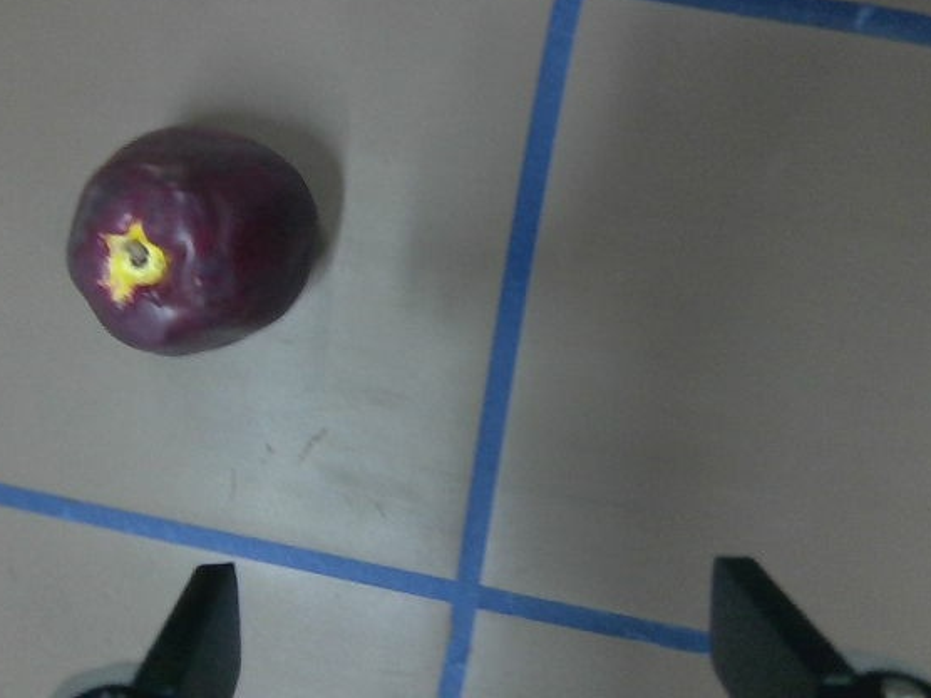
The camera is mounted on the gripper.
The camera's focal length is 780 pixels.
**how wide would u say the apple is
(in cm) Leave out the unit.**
7.5

